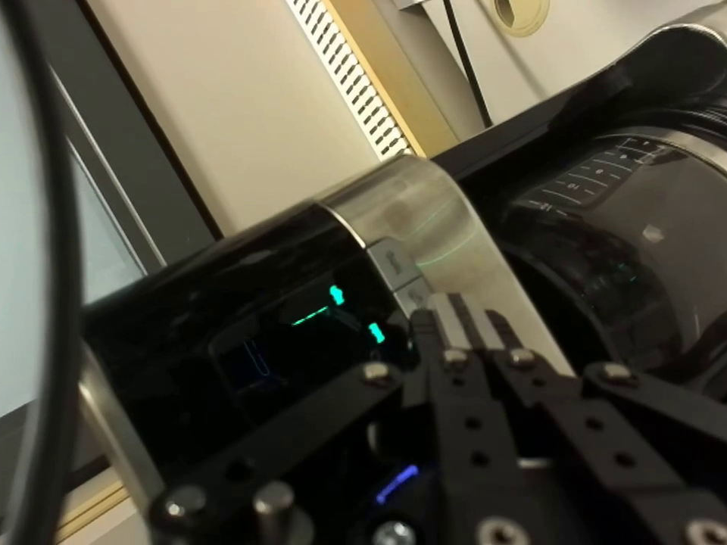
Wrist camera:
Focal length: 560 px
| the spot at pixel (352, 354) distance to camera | 16.8 centimeters |
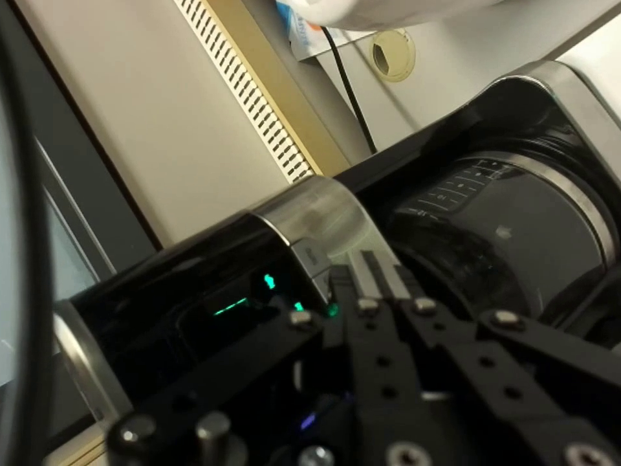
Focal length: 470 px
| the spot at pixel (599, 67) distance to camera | 33.3 centimeters |
